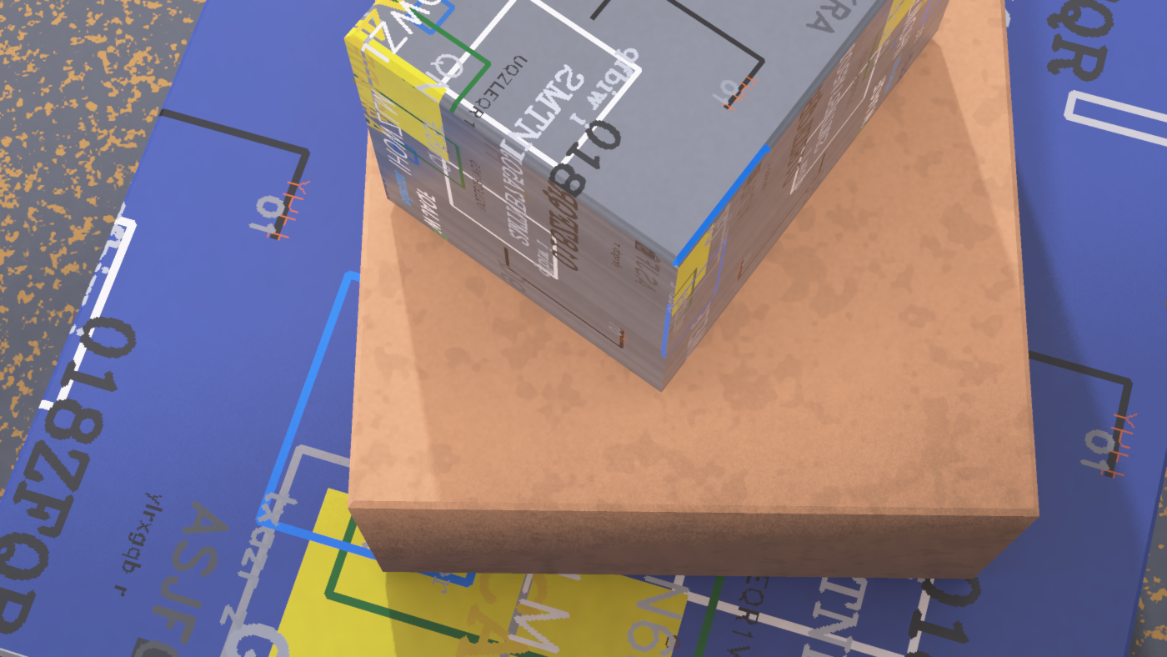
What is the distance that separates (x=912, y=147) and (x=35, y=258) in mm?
251

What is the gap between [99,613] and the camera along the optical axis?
0.890ft

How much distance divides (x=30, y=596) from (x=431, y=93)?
0.118 meters

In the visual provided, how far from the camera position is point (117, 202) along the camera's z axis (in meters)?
0.434

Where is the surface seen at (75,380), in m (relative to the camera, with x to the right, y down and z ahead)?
(-0.078, 0.008, 0.283)

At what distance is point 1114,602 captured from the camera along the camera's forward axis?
0.271m

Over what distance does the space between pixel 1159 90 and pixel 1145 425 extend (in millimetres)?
57

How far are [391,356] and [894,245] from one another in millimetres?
68

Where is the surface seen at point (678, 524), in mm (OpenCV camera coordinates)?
(12, 26, 239)

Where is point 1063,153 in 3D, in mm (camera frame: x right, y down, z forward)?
(77, -28, 294)

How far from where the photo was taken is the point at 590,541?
250 millimetres

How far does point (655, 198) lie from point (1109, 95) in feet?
0.433

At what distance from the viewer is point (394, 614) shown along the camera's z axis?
10.67 inches

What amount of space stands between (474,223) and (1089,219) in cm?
11.4

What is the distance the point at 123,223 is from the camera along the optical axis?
0.954ft

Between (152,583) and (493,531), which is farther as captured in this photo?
(152,583)

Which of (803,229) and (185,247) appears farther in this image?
(185,247)

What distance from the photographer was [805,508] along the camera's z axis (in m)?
0.232

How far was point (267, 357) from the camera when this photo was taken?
0.284 meters

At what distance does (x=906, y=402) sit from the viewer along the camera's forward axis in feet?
0.774
